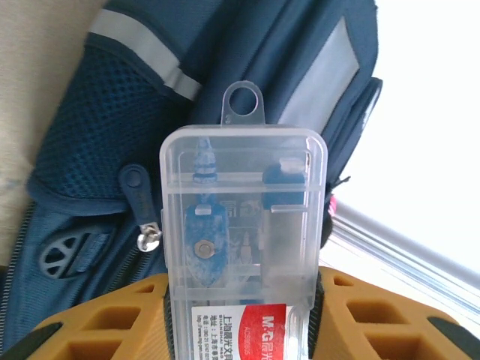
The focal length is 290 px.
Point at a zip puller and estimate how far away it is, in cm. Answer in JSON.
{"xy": [133, 178], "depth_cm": 13.9}
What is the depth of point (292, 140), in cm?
7.6
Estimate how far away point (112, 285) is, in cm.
15.7
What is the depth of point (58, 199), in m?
0.12
